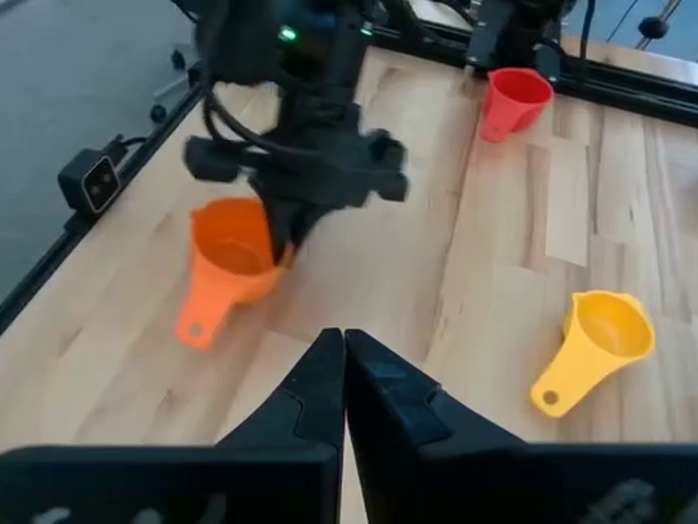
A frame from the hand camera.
Q: Give me the range from the camera to pixel 271,131. Roughly is fine.
A: Pixel 271,131 sits about 34 centimeters away.
Q: the depth at pixel 484,316? Roughly is fine.
A: Close to 44 centimeters.
Q: How far from the camera would you say pixel 547,422 is? Roughly is fine.
A: Approximately 39 centimeters.
Q: distance camera pixel 265,179
Roughly is fine.
A: It's 34 centimeters away.
Q: Tell me the distance from the viewpoint to pixel 537,205. Roughly is fine.
A: Around 54 centimeters.
